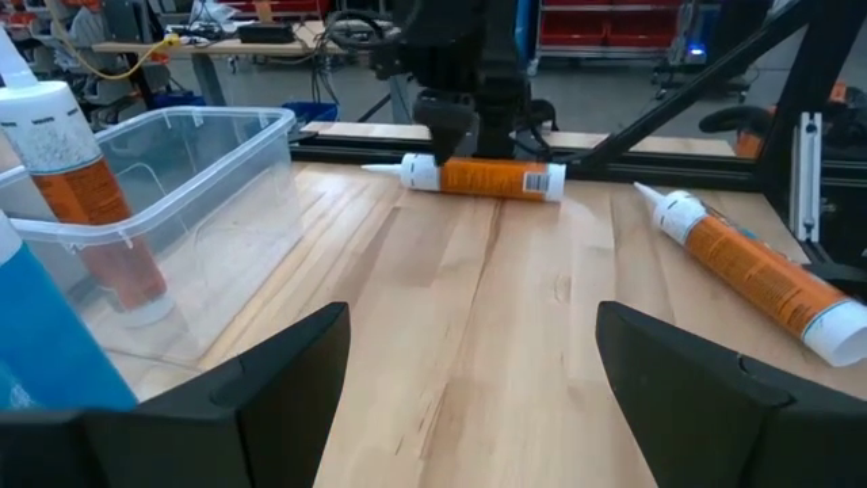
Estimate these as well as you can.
> Left or right of the claw is the orange sealant tube seen at (822, 316)?
right
> What is the projected distance from the fingertips to the orange sealant tube seen at (822, 316) along the approach direction, in millimetres?
205 millimetres
